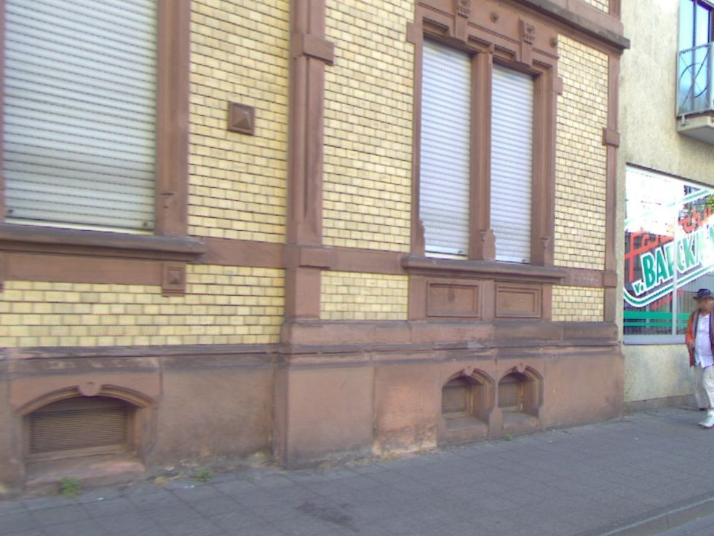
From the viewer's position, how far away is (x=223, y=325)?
5907 millimetres

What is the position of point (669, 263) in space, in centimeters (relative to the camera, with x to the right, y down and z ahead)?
(450, -6, 1004)

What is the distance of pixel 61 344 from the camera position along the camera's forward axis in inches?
204

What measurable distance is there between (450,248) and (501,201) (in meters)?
0.92

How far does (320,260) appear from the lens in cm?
620

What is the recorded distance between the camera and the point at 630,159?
31.0ft

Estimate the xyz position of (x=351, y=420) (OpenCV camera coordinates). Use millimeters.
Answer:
(-37, 1271, 6208)

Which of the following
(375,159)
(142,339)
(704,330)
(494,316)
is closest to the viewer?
(142,339)

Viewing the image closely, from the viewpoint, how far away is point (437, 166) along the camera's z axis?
7349mm

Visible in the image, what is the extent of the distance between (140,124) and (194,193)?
25.2 inches

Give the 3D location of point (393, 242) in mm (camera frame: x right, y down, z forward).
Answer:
(345, -222, 6742)

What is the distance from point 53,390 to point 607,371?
6.11 m

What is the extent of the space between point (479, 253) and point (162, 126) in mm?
3392

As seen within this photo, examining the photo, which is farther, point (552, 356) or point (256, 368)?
point (552, 356)

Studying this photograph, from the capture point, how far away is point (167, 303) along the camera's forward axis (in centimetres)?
563

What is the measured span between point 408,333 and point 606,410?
3.21 meters

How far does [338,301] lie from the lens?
639cm

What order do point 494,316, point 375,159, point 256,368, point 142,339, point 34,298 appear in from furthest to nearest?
point 494,316, point 375,159, point 256,368, point 142,339, point 34,298

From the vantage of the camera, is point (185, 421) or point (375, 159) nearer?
point (185, 421)

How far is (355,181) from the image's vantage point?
652 centimetres

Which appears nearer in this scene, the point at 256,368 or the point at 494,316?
the point at 256,368

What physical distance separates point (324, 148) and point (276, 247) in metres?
0.93

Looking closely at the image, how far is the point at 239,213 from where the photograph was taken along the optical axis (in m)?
6.00
